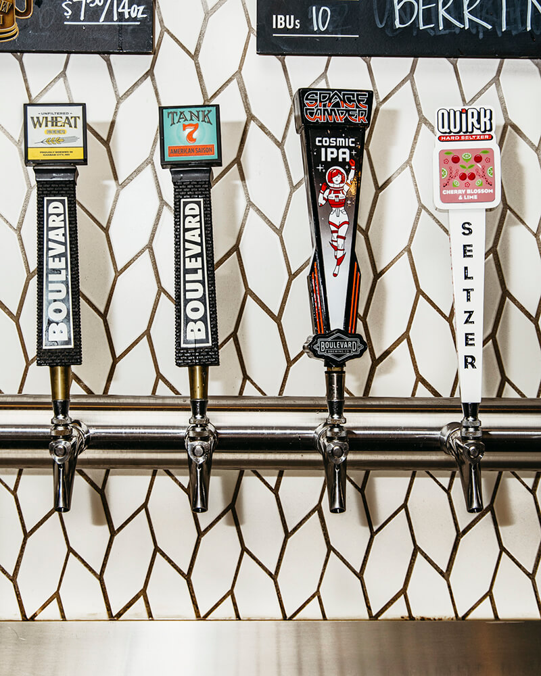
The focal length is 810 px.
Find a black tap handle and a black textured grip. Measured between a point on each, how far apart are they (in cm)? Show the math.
Black tap handle: at (58, 269), depth ≈ 83.3 cm
Black textured grip: at (194, 270), depth ≈ 83.3 cm
Offset in the image plane ≈ 13.9 cm
Depth offset = 83.3 − 83.3 = 0.0 cm
Total distance = √(offset in the image plane² + depth offset²) = √(13.9² + 0.0²) = 13.9 cm
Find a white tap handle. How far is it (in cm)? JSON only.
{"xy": [468, 297], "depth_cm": 84.1}
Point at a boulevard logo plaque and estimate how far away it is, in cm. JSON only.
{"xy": [57, 276], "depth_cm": 83.1}
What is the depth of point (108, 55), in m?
0.937
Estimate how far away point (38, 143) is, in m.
0.829
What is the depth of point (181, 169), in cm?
83.7
